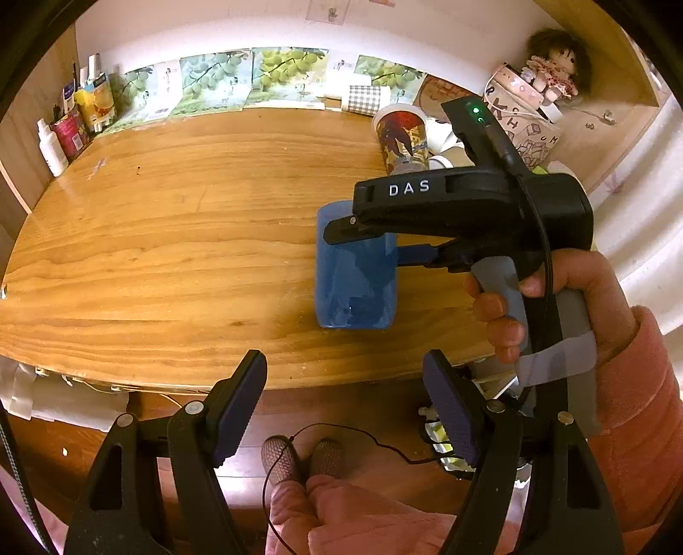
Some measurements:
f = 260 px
Operator: Give the pixel coordinates of the blue cup.
Robot: x=355, y=278
Operator: Where in the image can you see the wooden table?
Robot: x=171, y=239
